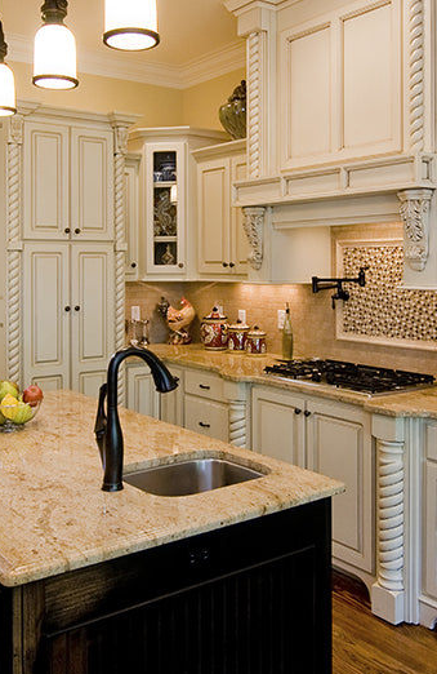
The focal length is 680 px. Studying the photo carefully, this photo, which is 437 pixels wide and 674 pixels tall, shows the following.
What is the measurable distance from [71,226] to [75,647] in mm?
3024

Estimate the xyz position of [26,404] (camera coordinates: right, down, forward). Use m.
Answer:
(-0.69, 0.24, 2.44)

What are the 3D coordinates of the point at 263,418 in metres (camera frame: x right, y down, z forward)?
(0.24, 0.43, 3.65)

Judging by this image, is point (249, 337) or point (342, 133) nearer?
point (342, 133)

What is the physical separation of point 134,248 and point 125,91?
1.20 metres

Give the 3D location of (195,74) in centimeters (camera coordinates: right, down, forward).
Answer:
(-17, -195, 490)

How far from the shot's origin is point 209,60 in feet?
15.4

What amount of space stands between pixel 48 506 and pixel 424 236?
199 centimetres

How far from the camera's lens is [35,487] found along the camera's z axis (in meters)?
1.84

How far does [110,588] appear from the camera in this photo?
59.6 inches

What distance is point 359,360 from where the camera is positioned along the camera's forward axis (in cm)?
382

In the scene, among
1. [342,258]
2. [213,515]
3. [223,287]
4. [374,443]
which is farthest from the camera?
[223,287]

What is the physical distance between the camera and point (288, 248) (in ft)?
12.6

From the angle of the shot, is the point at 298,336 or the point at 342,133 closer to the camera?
the point at 342,133

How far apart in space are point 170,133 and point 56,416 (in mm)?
2493

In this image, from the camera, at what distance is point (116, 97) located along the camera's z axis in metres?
4.76

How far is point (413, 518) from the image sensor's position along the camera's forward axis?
2.94m

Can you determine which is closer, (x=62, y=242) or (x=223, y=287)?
(x=62, y=242)

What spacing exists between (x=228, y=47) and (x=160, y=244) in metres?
1.43

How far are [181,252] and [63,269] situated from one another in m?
0.88

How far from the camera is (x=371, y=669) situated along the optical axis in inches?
104

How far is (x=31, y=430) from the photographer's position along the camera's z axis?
96.9 inches

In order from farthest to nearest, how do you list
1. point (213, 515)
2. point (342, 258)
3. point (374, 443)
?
point (342, 258) > point (374, 443) > point (213, 515)
